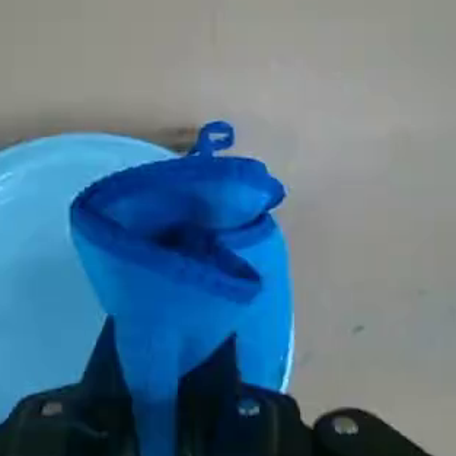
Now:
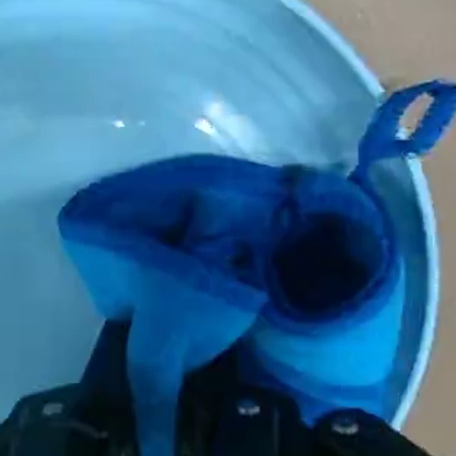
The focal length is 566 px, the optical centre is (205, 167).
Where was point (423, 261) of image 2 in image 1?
[283, 314]
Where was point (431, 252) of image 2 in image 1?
[286, 308]
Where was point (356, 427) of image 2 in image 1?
on the gripper
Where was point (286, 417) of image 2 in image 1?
on the gripper
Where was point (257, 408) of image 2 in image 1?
on the gripper
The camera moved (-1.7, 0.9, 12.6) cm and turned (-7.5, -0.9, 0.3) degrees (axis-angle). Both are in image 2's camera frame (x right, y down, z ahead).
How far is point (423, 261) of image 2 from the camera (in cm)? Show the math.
Same point in image 1: (283, 314)
Lens distortion: small
With the camera's turn undone = (283, 314) rotated by (7.5, 0.9, -0.3) degrees = (291, 237)
Shift in x = 291 - 423 = -132 px
Pixels from centre = 291 - 205 = 86 px
Depth = (focal length * move right - pixels from centre * move ahead) / shift = (566 * (-1.7) - 86 * 12.6) / (-132) = (-962.2 - 1083.6) / (-132) = -2045.8 / (-132) = 15.5 cm
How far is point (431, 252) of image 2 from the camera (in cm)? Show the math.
Same point in image 1: (286, 308)
Lens distortion: small
With the camera's turn undone = (286, 308) rotated by (7.5, 0.9, -0.3) degrees = (294, 231)
Shift in x = 294 - 431 = -137 px
Pixels from centre = 294 - 205 = 89 px
Depth = (focal length * move right - pixels from centre * move ahead) / shift = (566 * (-1.7) - 89 * 12.6) / (-137) = (-962.2 - 1121.4) / (-137) = -2083.6 / (-137) = 15.2 cm
